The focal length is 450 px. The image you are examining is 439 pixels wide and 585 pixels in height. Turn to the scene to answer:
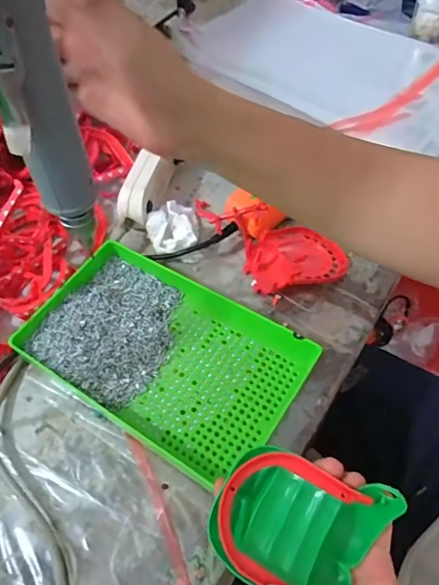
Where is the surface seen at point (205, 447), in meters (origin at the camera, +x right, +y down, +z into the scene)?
(-0.012, 0.126, 0.361)

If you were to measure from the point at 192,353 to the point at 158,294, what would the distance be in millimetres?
72

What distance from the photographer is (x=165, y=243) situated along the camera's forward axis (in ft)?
1.583

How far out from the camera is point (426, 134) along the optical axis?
59.2 cm

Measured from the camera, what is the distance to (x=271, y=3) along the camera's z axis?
2.486 feet

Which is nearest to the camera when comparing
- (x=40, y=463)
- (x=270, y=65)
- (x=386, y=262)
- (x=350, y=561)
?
(x=350, y=561)

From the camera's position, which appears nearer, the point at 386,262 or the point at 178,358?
the point at 386,262

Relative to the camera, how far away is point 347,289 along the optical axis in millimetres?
456

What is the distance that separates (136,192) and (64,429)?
25.4cm

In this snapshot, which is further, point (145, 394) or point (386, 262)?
point (145, 394)

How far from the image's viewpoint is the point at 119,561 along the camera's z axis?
1.078 feet

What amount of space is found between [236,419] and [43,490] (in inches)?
6.65

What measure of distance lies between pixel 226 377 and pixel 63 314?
0.549 feet

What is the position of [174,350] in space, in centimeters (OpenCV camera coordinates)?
(-4.2, 5.4, 41.2)

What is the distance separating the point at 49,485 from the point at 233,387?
0.570 feet

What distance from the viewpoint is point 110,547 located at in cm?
33.4

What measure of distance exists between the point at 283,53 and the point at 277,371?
0.513 m

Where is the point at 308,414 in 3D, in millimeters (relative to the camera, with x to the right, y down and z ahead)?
(77, 106, 392)

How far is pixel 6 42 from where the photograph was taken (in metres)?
0.174

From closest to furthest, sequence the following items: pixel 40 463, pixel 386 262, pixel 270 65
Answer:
pixel 386 262
pixel 40 463
pixel 270 65

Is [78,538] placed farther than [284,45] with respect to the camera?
No

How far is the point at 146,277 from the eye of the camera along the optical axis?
45.3cm

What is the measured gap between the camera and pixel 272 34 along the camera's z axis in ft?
2.308
